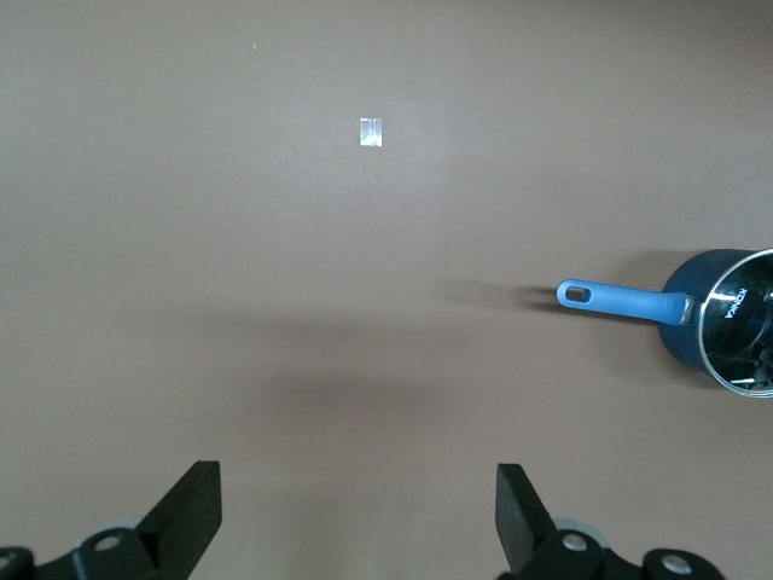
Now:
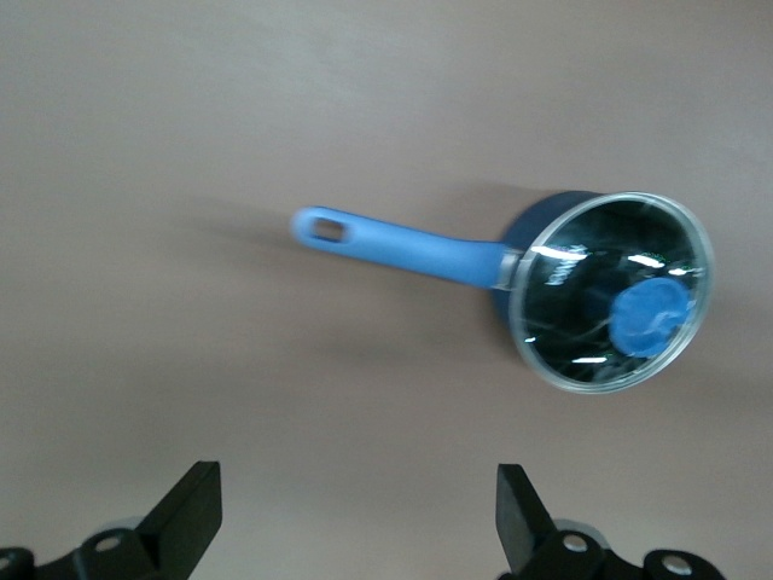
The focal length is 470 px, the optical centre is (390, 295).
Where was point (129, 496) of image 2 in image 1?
[392, 509]
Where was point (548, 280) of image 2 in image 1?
[726, 315]
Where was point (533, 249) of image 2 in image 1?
[709, 295]
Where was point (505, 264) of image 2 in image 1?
[686, 306]
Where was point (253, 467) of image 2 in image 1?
[484, 480]
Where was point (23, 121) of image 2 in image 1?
[343, 240]
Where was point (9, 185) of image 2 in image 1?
[330, 282]
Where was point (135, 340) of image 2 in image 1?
[404, 385]
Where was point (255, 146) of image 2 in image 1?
[490, 241]
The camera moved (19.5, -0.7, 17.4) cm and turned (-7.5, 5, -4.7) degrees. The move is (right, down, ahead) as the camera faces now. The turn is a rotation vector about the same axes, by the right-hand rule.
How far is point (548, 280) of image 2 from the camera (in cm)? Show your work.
Same point in image 1: (726, 315)
Lens distortion: small
Corrected for the turn = (726, 315) rotated by (7.5, -5, 4.7) degrees = (667, 278)
Shift in x = 667 - 548 = 119 px
Pixels from centre = 667 - 390 = 277 px
Depth = (focal length · move right - pixels from centre · move ahead) / shift = (470 · 19.5 - 277 · 17.4) / 119 = (9165 - 4819.8) / 119 = 4345.2 / 119 = 36.5 cm
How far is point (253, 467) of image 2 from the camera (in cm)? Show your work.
Same point in image 1: (484, 480)
Lens distortion: small
Corrected for the turn = (484, 480) rotated by (7.5, -5, 4.7) degrees = (427, 415)
Shift in x = 427 - 253 = 174 px
Pixels from centre = 427 - 390 = 37 px
Depth = (focal length · move right - pixels from centre · move ahead) / shift = (470 · 19.5 - 37 · 17.4) / 174 = (9165 - 643.8) / 174 = 8521.2 / 174 = 49.0 cm
